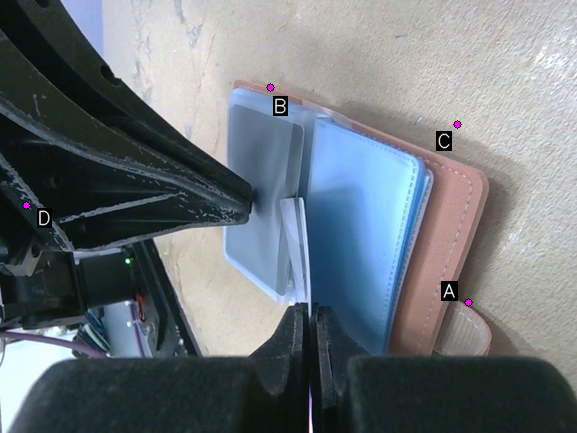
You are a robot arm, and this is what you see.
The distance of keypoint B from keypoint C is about 110 mm.
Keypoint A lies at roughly 119 mm from the camera.
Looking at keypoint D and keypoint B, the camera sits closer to keypoint D.
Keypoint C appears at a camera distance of 114 mm.
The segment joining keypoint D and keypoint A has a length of 164 mm.
